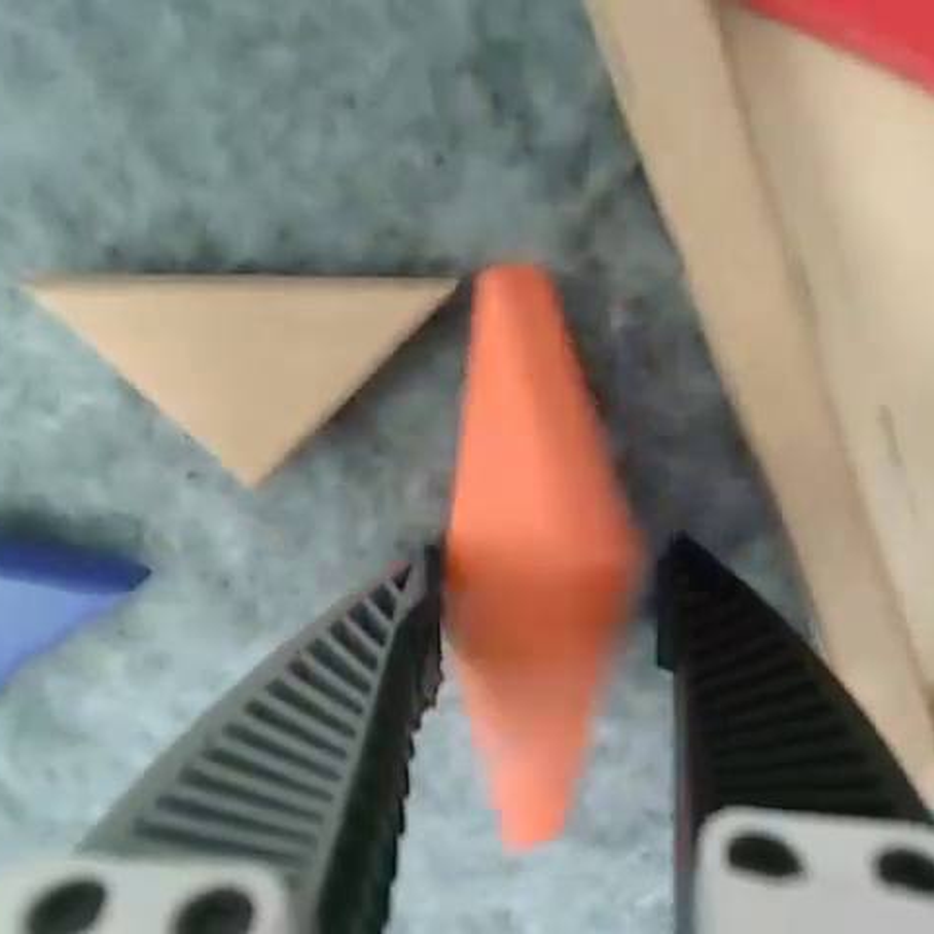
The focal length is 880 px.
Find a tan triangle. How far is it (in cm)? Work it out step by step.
Location: (246, 355)
Edges: (241, 277), (241, 481)
Size in the image = 481 - 277 = 204 px
True size ≈ 2.4 cm
Depth = focal length × true size / size in the image = 880 × 2.4 / 204 = 10.4 cm
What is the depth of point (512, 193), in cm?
10.1
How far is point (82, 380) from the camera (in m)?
0.11
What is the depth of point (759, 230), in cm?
9.3
